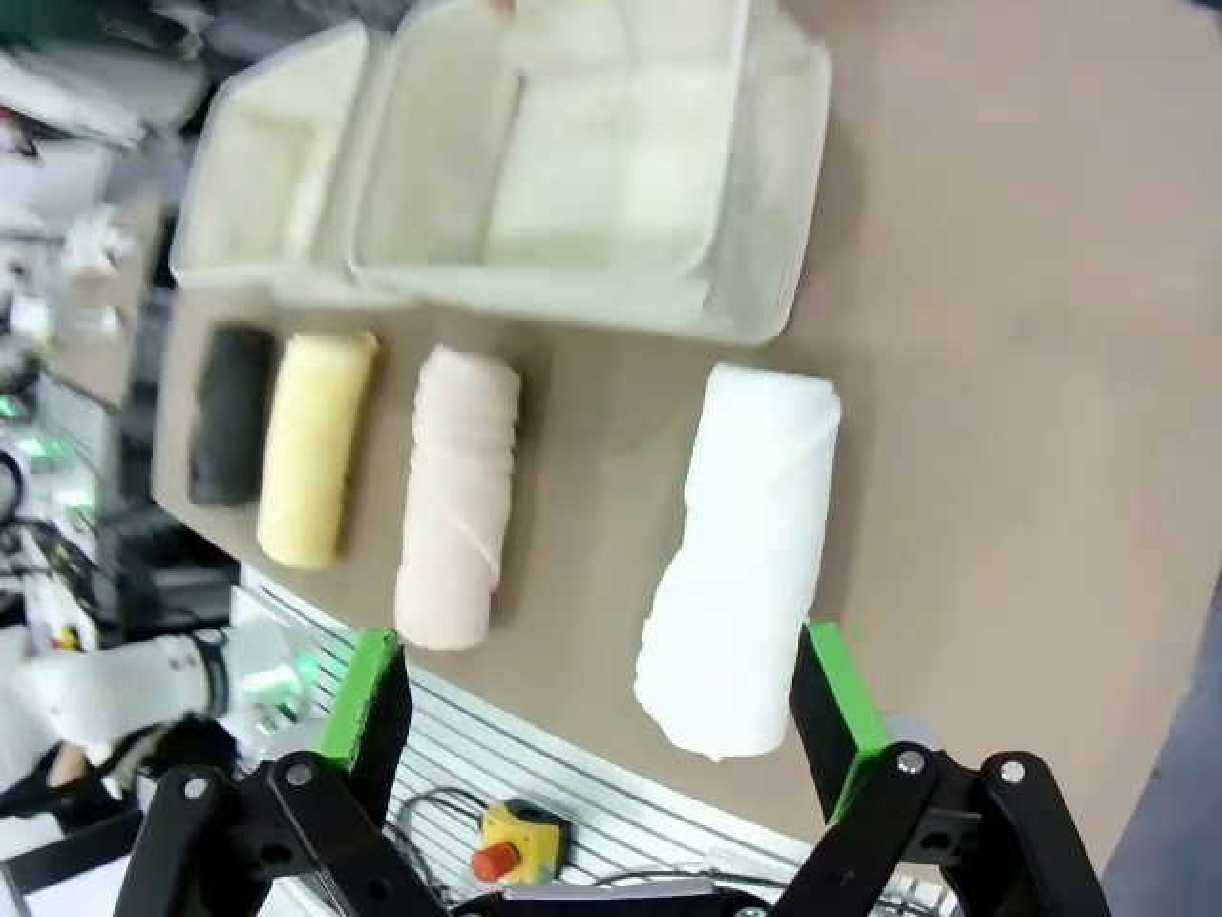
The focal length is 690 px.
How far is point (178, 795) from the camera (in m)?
0.081
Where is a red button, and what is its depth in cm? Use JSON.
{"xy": [501, 853], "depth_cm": 62.1}
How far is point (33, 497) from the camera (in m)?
1.441
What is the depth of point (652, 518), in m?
0.459
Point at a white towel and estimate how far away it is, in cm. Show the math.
Pixel: (745, 554)
Edge pixels: (679, 551), (817, 580)
Apparent size = sqrt((817 - 679)^2 + (580 - 551)^2) = 141 px
True size: about 7.7 cm
Distance from the camera = focal length * true size / apparent size = 690 * 7.7 / 141 = 37.7 cm
